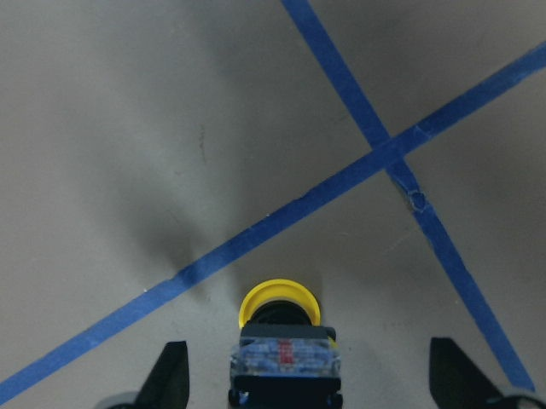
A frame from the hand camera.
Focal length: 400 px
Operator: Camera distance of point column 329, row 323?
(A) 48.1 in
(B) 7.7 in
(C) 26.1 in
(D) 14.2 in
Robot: (B)
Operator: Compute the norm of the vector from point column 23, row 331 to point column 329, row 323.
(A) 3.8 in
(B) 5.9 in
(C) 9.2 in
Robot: (B)
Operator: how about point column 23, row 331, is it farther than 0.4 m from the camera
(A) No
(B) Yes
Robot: (A)
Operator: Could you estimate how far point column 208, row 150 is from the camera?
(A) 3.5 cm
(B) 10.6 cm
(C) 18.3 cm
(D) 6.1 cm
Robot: (C)
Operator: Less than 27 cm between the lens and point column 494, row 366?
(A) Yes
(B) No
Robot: (A)
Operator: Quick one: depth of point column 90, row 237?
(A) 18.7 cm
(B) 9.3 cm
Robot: (A)
